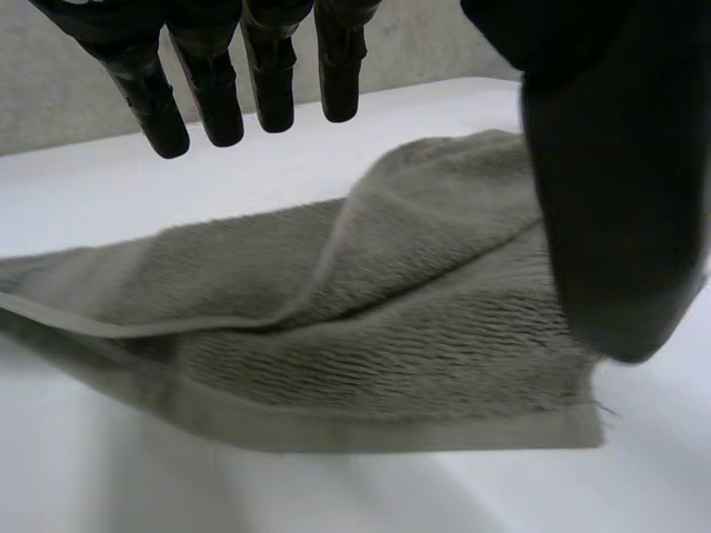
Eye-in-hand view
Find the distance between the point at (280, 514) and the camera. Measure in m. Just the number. 0.144
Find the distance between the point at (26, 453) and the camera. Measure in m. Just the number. 0.172
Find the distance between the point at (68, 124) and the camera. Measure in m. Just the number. 0.603
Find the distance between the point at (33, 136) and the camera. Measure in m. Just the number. 0.587
